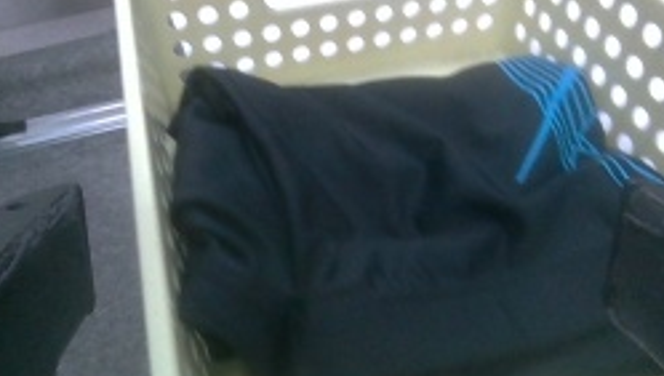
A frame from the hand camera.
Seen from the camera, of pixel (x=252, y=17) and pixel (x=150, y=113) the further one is pixel (x=252, y=17).
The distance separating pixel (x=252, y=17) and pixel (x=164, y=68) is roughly 50 millimeters.
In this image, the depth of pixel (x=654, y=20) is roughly 235 millimeters.
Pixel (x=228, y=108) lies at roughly 229 millimeters from the camera.
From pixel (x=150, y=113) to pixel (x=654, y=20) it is 198 millimeters.
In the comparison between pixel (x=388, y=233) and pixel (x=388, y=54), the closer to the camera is pixel (x=388, y=233).
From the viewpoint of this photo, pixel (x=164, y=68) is 277 millimeters away.
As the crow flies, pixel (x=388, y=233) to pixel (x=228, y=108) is 80 millimeters.
